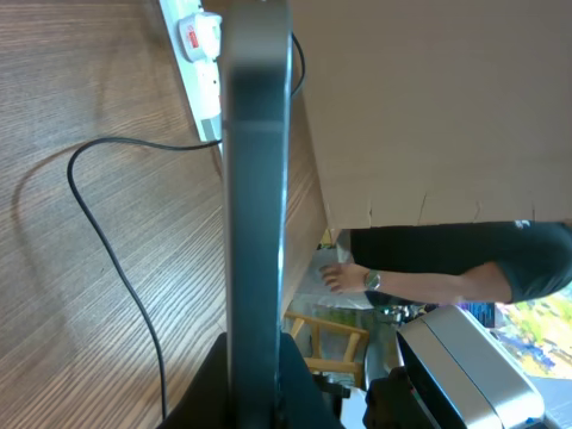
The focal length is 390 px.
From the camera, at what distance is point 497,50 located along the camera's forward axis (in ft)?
2.327

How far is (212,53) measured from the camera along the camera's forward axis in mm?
441

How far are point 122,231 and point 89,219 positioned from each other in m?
0.041

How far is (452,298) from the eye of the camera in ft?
3.089

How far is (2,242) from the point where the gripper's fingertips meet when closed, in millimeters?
268

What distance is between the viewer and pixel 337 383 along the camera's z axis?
0.499 m

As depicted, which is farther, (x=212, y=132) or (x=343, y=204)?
(x=343, y=204)

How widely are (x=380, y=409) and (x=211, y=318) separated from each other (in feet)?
1.212

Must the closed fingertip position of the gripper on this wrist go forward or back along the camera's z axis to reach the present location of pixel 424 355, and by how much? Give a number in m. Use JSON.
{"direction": "forward", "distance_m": 0.036}

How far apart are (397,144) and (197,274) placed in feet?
1.798

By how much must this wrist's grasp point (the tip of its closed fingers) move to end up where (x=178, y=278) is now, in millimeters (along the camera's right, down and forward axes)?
(-121, 42, 359)

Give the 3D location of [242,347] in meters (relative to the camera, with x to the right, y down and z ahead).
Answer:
(-0.007, 0.022, 0.064)

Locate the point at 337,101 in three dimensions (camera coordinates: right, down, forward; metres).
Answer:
(0.109, -0.239, 0.833)

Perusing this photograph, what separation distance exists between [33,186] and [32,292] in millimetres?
85

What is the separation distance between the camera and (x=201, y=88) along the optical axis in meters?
0.470

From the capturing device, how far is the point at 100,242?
0.352m

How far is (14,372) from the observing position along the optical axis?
0.902 feet

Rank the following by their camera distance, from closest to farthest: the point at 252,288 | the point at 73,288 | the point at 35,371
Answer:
the point at 252,288 < the point at 35,371 < the point at 73,288

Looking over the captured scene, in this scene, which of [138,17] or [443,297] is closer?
[138,17]

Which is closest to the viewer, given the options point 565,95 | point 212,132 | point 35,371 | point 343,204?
point 35,371

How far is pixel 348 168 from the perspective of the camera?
908 mm

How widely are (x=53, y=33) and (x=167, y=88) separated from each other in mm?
145

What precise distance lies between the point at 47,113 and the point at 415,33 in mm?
657

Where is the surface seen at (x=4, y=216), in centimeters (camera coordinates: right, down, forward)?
(-21.1, 0.1, 27.2)

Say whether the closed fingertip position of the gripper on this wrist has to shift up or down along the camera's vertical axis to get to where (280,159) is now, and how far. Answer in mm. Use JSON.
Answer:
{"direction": "up", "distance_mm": 42}

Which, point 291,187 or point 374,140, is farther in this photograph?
point 374,140

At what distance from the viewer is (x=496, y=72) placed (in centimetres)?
72.5
